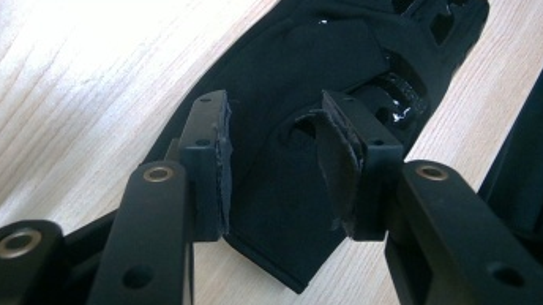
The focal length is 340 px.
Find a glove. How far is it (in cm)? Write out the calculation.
Location: (368, 33)
Opposite edges: (258, 22), (414, 137)
Span in the image = √((414 − 258)² + (137 − 22)²) = 194 px
True span ≈ 9.5 cm
Depth = focal length × true span / span in the image = 340 × 9.5 / 194 = 16.6 cm
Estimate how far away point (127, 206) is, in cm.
6.5
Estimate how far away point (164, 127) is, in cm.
15.8
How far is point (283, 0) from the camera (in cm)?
17.3
